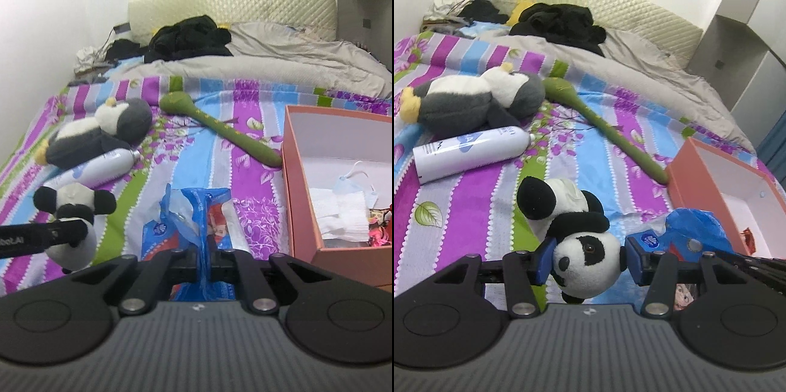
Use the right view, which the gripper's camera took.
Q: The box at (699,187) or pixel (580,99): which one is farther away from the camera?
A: pixel (580,99)
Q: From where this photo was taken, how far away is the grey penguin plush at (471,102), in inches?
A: about 13.2 in
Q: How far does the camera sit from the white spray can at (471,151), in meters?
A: about 0.321 m
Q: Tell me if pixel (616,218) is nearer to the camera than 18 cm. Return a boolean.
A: false
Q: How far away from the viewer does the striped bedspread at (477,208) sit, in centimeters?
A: about 30.0 cm
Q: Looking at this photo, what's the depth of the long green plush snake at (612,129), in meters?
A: about 0.536 m
